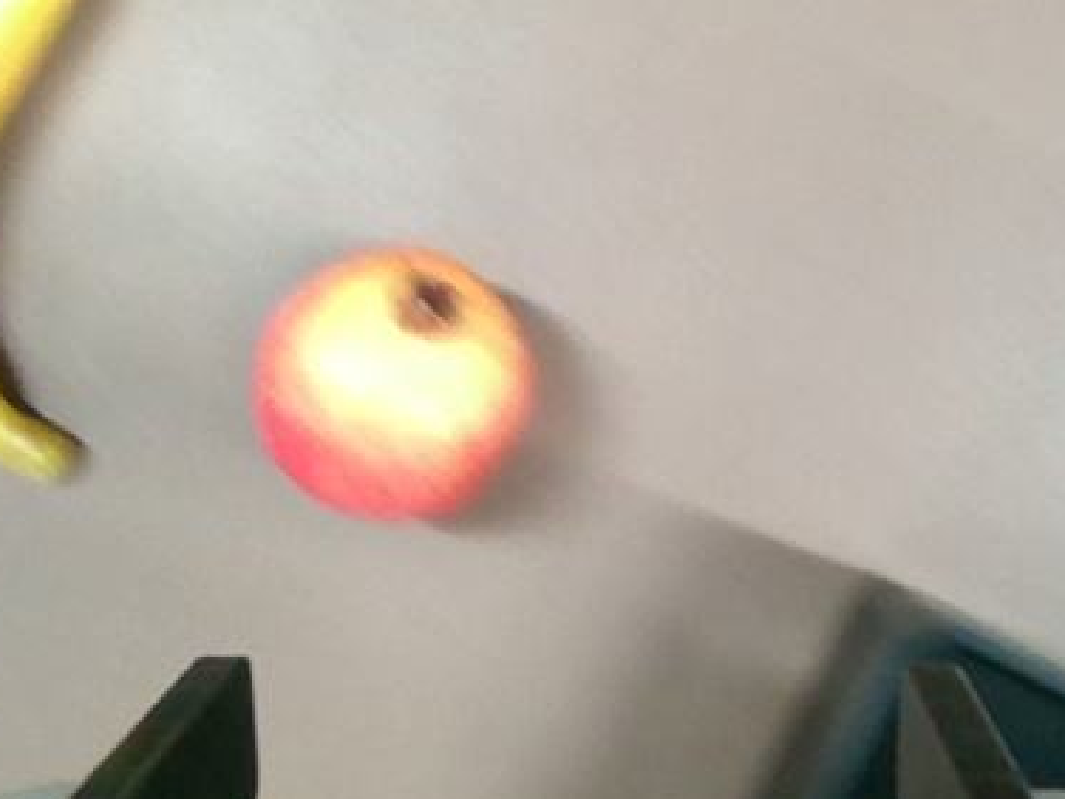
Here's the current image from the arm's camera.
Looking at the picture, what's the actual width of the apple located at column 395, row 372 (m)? The apple located at column 395, row 372: about 0.076 meters.
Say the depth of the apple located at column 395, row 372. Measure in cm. Depth: 29.0 centimeters.
